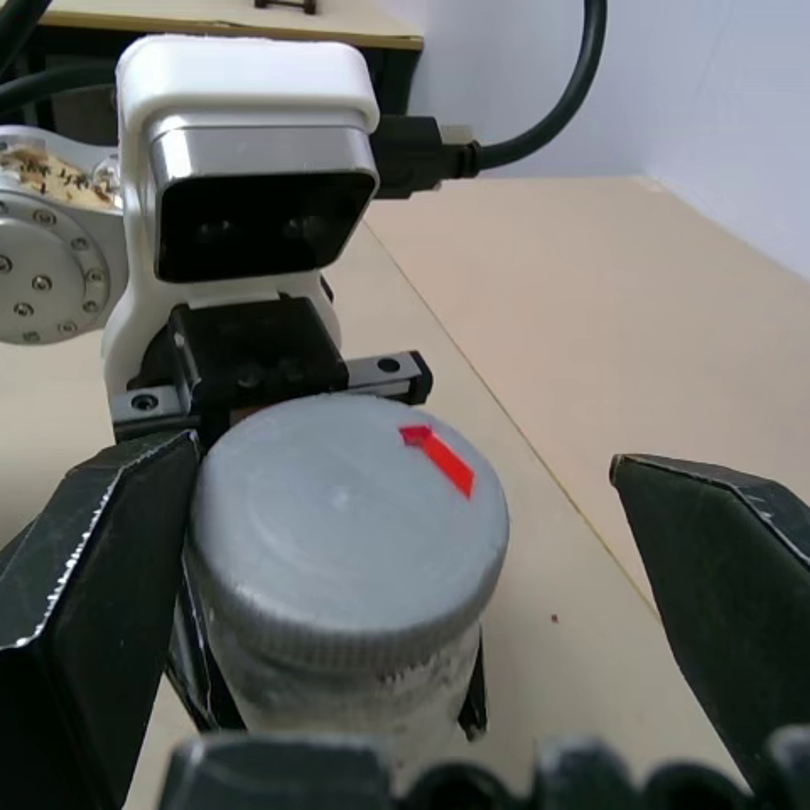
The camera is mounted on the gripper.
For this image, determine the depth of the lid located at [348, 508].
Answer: 0.096 m
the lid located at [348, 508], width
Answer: 0.045 m
